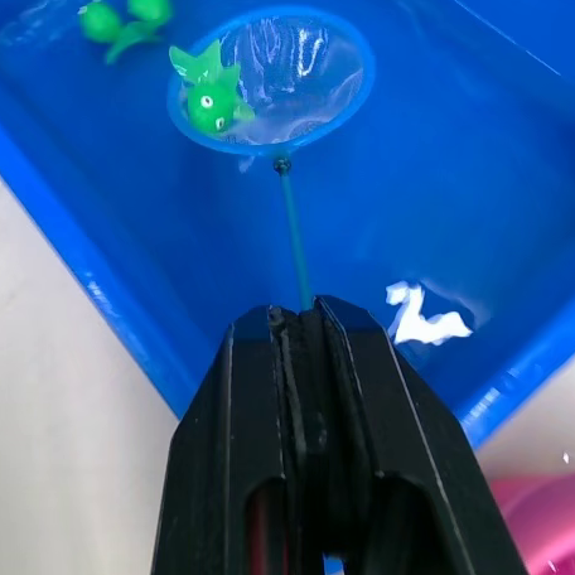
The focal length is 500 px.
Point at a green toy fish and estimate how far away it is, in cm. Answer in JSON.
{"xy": [216, 104], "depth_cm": 18.2}
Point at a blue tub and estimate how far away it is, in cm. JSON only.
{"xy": [525, 76], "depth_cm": 19.9}
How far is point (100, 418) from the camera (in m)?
0.198
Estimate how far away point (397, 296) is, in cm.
18.0
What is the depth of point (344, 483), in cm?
6.0
